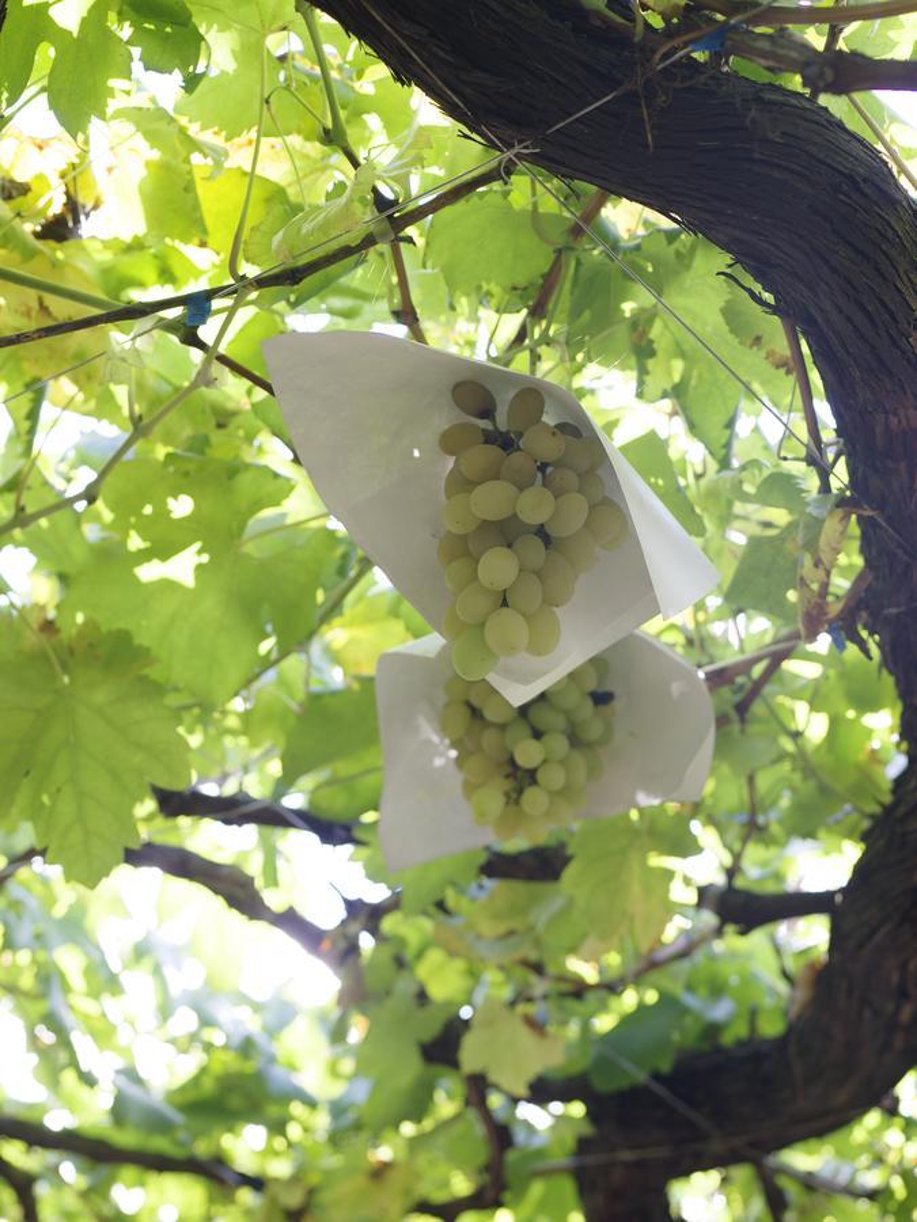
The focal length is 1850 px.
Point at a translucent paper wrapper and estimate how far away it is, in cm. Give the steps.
Position in the image: (406, 470)
Edges: (264, 348), (667, 617)
Span in pixels = sqrt((667 - 264)^2 + (617 - 348)^2) = 485 px
Physical span ≈ 30.4 cm
Depth = focal length * physical span / span in pixels = 1850 * 30.4 / 485 = 116.0 cm
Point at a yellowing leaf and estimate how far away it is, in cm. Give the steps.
Position in the image: (508, 1047)
Edges: (466, 1032), (560, 1063)
Span in pixels = sqrt((560 - 466)^2 + (1063 - 1032)^2) = 99 px
Physical span ≈ 10.5 cm
Depth = focal length * physical span / span in pixels = 1850 * 10.5 / 99 = 196.2 cm
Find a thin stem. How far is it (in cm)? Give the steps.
Position in the image: (252, 174)
Edges: (232, 277), (265, 46)
Span in pixels = sqrt((265 - 232)^2 + (277 - 46)^2) = 233 px
Physical span ≈ 14.9 cm
Depth = focal length * physical span / span in pixels = 1850 * 14.9 / 233 = 118.3 cm
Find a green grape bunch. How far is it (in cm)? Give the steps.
Position in the image: (516, 526)
Edges: (481, 678), (530, 387)
Span in pixels = sqrt((530 - 481)^2 + (678 - 387)^2) = 295 px
Physical span ≈ 18.1 cm
Depth = focal length * physical span / span in pixels = 1850 * 18.1 / 295 = 113.5 cm
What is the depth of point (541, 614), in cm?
113.9
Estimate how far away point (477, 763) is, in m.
1.33
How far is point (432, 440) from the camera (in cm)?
117.2
